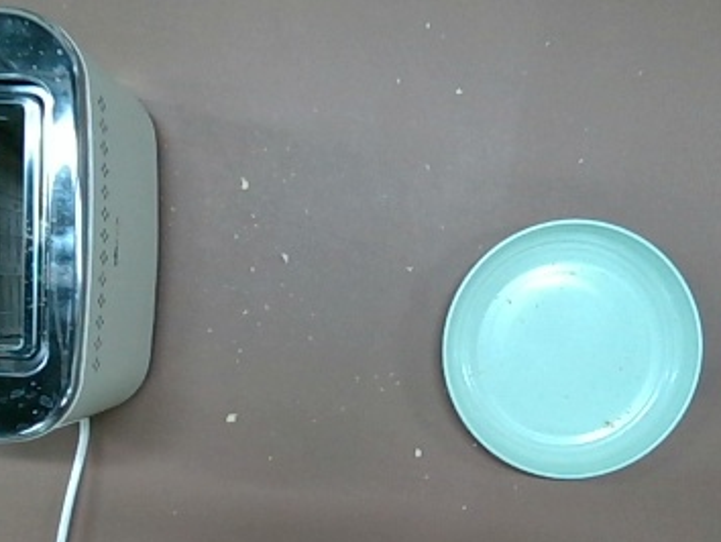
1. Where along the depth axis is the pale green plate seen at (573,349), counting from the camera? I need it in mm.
about 615 mm
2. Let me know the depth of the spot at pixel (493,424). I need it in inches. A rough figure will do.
about 24 in
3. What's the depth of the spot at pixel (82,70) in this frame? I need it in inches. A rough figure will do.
about 18 in
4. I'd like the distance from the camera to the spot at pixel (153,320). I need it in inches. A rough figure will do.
about 24 in
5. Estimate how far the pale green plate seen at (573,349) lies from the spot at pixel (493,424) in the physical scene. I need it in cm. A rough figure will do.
about 9 cm
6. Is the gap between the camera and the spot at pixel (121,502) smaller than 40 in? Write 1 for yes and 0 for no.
1
